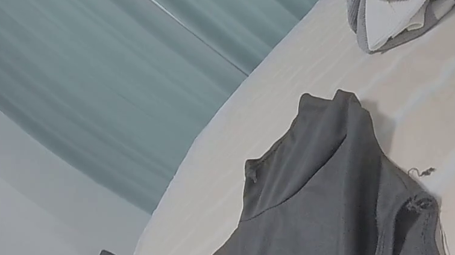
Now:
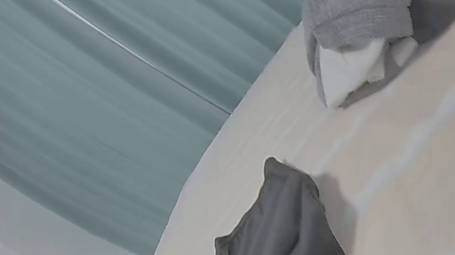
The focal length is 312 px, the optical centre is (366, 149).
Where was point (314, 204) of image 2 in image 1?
[361, 112]
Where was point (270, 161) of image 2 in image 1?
[305, 96]
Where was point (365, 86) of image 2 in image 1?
[404, 33]
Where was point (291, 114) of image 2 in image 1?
[325, 63]
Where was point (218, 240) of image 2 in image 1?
[248, 163]
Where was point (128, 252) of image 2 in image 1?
[128, 202]
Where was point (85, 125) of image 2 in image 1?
[103, 73]
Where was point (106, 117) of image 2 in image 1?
[124, 66]
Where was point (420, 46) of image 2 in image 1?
out of view
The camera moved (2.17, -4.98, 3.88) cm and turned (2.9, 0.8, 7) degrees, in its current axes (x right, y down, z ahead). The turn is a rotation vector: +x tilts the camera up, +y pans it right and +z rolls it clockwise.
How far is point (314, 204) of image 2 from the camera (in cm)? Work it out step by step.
Same point in image 1: (361, 112)
Lens distortion: small
Corrected for the turn = (361, 112) rotated by (-2.9, -0.8, -7) degrees = (353, 129)
Shift in y = 129 - 204 = -75 px
Pixels from centre = 129 - 149 = -20 px
Depth = (focal length * move down - pixels from centre * move ahead) / shift = (312 * (-4.98) - (-20) * 3.88) / (-75) = (-1553.76 - (-77.6)) / (-75) = -1476.16 / (-75) = 19.7 cm
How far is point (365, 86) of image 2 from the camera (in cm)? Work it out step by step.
Same point in image 1: (404, 33)
Lens distortion: too large to triangulate
Estimated depth ≈ 28.3 cm
